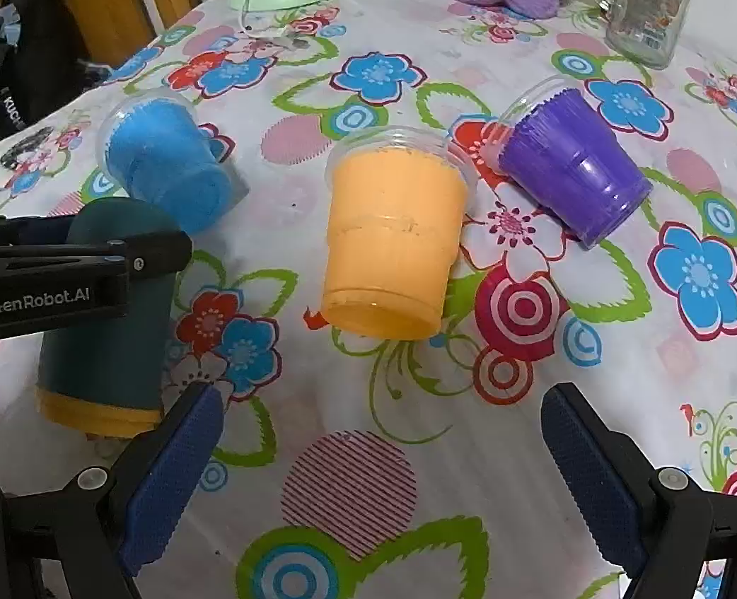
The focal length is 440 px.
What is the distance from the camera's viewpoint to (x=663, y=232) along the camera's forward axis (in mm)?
231

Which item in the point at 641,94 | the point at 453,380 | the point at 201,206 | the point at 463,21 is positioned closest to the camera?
the point at 453,380

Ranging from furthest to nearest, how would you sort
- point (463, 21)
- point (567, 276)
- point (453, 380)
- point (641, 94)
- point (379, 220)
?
1. point (463, 21)
2. point (641, 94)
3. point (567, 276)
4. point (453, 380)
5. point (379, 220)

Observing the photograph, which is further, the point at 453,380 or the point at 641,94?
the point at 641,94

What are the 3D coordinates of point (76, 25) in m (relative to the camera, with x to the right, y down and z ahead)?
(-0.702, -0.625, 0.701)

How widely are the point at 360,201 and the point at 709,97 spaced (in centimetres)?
40.1

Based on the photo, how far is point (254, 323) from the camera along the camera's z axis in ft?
0.739

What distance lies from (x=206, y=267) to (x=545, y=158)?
20.0cm

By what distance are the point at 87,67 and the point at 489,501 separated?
114.7 cm

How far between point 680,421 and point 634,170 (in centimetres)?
13.4

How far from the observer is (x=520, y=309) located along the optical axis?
21.6 cm

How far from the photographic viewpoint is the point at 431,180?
18.2 centimetres

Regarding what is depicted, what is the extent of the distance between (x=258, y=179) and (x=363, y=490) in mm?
204

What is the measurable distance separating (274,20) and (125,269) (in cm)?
41.2

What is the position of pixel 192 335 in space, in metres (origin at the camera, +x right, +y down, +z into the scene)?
(-0.096, 0.021, 0.225)

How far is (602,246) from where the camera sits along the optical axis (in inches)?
9.05

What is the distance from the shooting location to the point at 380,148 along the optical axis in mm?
184

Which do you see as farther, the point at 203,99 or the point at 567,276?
the point at 203,99

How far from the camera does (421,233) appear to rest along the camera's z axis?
0.178 m

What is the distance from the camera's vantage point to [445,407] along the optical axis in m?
0.196

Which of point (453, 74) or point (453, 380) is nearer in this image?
point (453, 380)

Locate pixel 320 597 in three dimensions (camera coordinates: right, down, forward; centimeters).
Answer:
(-2.2, 13.0, 15.7)

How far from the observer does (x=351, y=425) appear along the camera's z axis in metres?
0.196
